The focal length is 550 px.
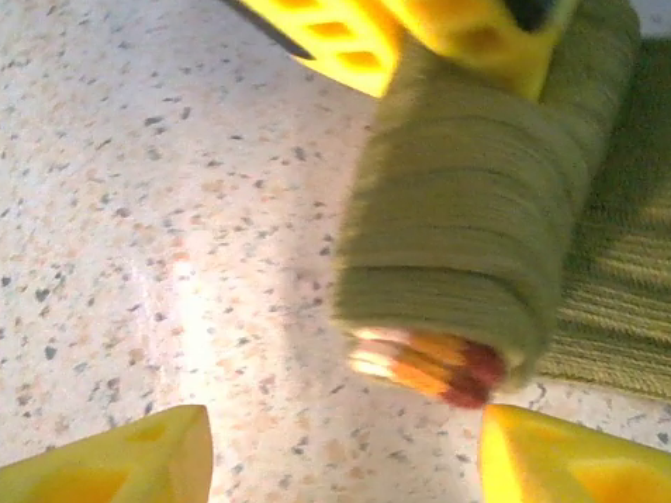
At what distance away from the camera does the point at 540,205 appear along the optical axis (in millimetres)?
100

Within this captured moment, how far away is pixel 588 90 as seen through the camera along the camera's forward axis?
4.46 inches

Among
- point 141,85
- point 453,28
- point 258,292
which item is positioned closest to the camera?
point 453,28

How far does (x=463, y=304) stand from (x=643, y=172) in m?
0.068

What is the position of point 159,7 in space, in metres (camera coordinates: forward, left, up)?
(0.176, 0.057, 0.080)

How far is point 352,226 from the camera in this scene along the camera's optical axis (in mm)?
103

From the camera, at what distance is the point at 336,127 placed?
15.2 centimetres

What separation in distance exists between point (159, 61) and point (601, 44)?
0.125 meters

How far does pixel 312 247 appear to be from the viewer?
14.2cm

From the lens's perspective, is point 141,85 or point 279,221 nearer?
point 279,221

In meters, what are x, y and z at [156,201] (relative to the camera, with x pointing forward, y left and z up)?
(0.154, 0.050, 0.014)

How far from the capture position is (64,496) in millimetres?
74

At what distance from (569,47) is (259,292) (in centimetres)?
9.1

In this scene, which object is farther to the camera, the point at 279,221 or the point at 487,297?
the point at 279,221

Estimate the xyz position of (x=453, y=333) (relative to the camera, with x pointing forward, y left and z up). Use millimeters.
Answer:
(93, -20, -14)

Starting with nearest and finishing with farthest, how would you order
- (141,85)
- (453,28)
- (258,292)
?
(453,28), (258,292), (141,85)

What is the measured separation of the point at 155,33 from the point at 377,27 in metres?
0.103

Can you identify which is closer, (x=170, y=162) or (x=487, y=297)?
(x=487, y=297)

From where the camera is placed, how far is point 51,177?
16.2cm

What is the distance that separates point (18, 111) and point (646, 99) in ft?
0.594

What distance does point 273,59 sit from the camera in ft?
0.533

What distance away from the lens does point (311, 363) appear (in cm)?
13.3

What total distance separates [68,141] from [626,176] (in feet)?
0.508
